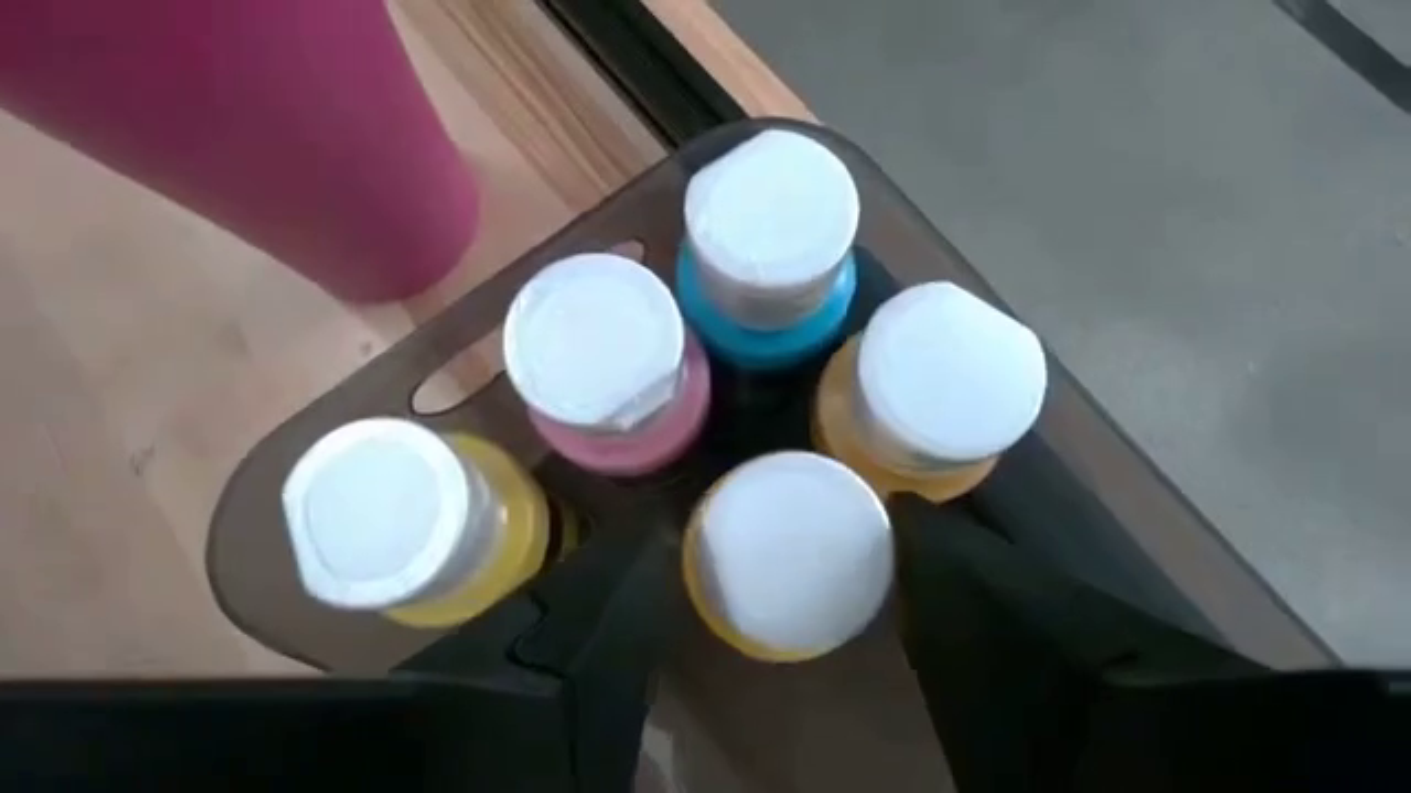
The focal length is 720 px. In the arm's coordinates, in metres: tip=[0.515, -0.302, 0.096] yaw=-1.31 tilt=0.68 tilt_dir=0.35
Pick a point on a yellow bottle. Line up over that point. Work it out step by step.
Yellow bottle: at (788, 558)
Where the gripper would land: (790, 521)
Gap right in the picture ≈ -0.002 m
Gap up in the picture ≈ -0.007 m
Picture right, in the arm's axes = (cos(yaw), sin(yaw)) = (cos(-1.31), sin(-1.31)) = (0.258, -0.966)
Picture up, in the arm's axes = (-sin(yaw), cos(yaw)) = (0.966, 0.258)
Move = gap right × picture right + gap up × picture up = -0.002 × (0.258, -0.966) + (-0.007) × (0.966, 0.258) = (-0.007, 0.000) m
Goal = tip + move = (0.515, -0.302) + (-0.007, 0.000) = (0.508, -0.302) m
Distance to move = √((-0.007)² + 0.000²) = 0.007 m
Lined up to begin with (within 0.02 m)? 0.007 < 0.02, so yes
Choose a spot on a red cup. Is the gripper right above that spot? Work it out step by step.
Red cup: at (243, 133)
Where the gripper would land: (790, 521)
Gap right in the picture ≈ -0.104 m
Gap up in the picture ≈ 0.075 m
Picture right, in the arm's axes = (cos(yaw), sin(yaw)) = (cos(-1.31), sin(-1.31)) = (0.258, -0.966)
Picture up, in the arm's axes = (-sin(yaw), cos(yaw)) = (0.966, 0.258)
Move = gap right × picture right + gap up × picture up = -0.104 × (0.258, -0.966) + 0.075 × (0.966, 0.258) = (0.046, 0.120) m
Goal = tip + move = (0.515, -0.302) + (0.046, 0.120) = (0.561, -0.182) m
Distance to move = √(0.046² + 0.120²) = 0.129 m
Lined up (within 0.02 m)? 0.129 ≥ 0.02, so no
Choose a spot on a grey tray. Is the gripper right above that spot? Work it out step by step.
Grey tray: at (1105, 549)
Where the gripper would land: (790, 521)
Gap right in the picture ≈ 0.080 m
Gap up in the picture ≈ 0.004 m
Picture right, in the arm's axes = (cos(yaw), sin(yaw)) = (cos(-1.31), sin(-1.31)) = (0.258, -0.966)
Picture up, in the arm's axes = (-sin(yaw), cos(yaw)) = (0.966, 0.258)
Move = gap right × picture right + gap up × picture up = 0.080 × (0.258, -0.966) + 0.004 × (0.966, 0.258) = (0.025, -0.076) m
Goal = tip + move = (0.515, -0.302) + (0.025, -0.076) = (0.540, -0.378) m
Distance to move = √(0.025² + (-0.076)²) = 0.080 m
Lined up (within 0.02 m)? 0.080 ≥ 0.02, so no
